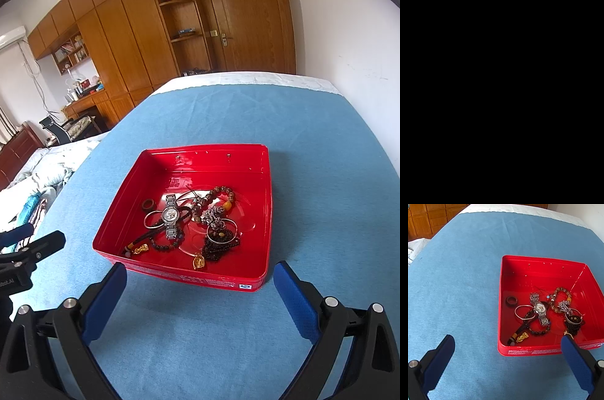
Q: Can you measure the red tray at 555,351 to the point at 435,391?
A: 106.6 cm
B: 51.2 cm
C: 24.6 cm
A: C
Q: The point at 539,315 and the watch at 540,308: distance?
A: 1.7 cm
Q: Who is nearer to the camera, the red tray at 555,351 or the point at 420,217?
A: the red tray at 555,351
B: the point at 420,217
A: A
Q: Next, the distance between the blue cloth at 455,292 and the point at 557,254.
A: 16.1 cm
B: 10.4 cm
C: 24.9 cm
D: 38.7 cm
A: D
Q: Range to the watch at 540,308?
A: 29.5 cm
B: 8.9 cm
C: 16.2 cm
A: A
